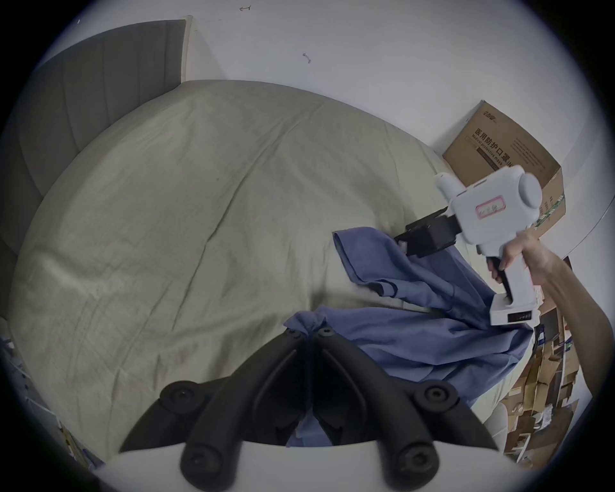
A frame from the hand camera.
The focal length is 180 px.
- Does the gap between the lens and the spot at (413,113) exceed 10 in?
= Yes
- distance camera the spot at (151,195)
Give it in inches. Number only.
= 7.0
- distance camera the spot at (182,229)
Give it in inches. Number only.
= 6.8
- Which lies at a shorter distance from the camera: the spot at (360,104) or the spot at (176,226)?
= spot at (176,226)
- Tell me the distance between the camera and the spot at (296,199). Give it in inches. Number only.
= 9.6
